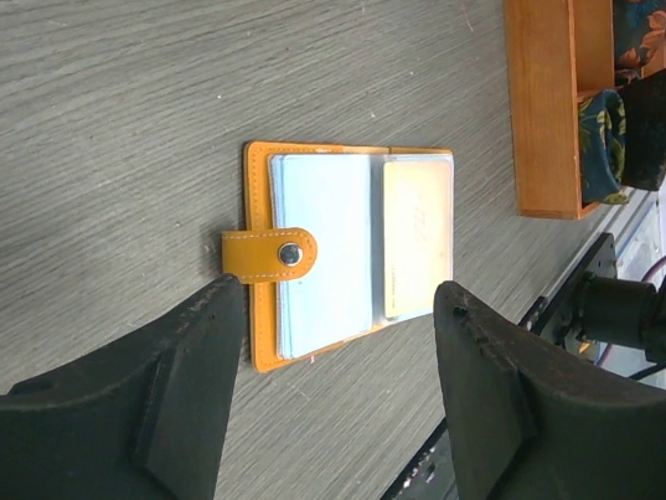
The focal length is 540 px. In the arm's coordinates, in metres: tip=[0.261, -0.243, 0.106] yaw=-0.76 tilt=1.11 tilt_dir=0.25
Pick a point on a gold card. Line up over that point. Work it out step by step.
Gold card: pixel (419, 180)
Spot straight below the gripper: (169, 263)
Offset right in the picture ≈ 0.141 m
Offset up in the picture ≈ 0.037 m
Picture right, in the arm's axes = (cos(yaw), sin(yaw)) = (cos(-0.76), sin(-0.76)) = (0.725, -0.689)
Picture up, in the arm's axes = (-sin(yaw), cos(yaw)) = (0.689, 0.725)
Move = offset right * picture right + offset up * picture up = 0.141 * (0.725, -0.689) + 0.037 * (0.689, 0.725) = (0.128, -0.070) m
New position = tip + move = (0.261, -0.243) + (0.128, -0.070) = (0.389, -0.313) m
Distance to move = sqrt(0.128^2 + (-0.070)^2) = 0.146 m
Lined up to begin with (within 0.02 m)? 0.146 >= 0.02, so no
